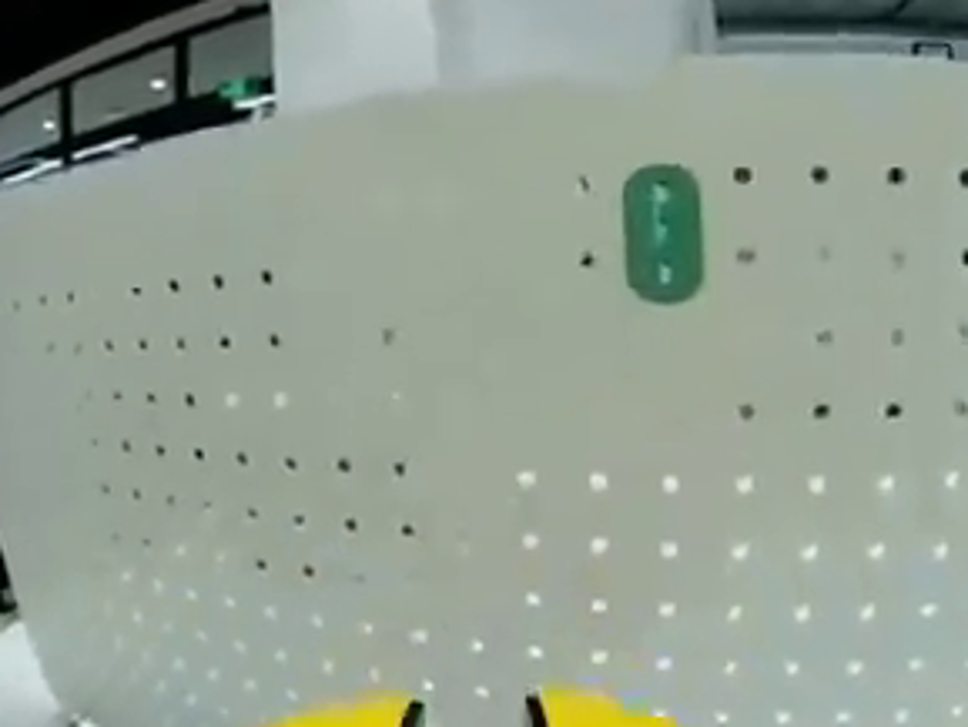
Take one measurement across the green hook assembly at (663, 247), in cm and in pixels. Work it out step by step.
Physical span ≈ 4.5 cm
Edge pixels: (658, 164), (667, 302)
Span in the image = sqrt((667 - 658)^2 + (302 - 164)^2) = 138 px
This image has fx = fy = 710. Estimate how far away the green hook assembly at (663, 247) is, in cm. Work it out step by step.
Distance from the camera = focal length * physical span / span in the image = 710 * 4.5 / 138 = 23.2 cm
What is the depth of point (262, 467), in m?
0.294
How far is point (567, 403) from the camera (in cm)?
24.3
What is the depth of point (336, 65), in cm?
252.7
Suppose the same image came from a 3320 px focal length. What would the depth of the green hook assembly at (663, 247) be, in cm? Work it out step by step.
Distance from the camera = focal length * physical span / span in the image = 3320 * 4.5 / 138 = 108.3 cm
